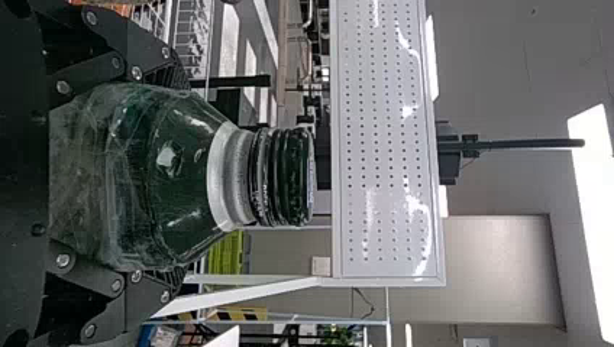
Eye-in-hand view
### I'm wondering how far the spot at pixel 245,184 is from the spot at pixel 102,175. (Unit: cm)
4.3

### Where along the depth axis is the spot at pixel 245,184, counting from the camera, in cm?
10.7

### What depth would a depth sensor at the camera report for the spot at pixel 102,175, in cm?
9.5

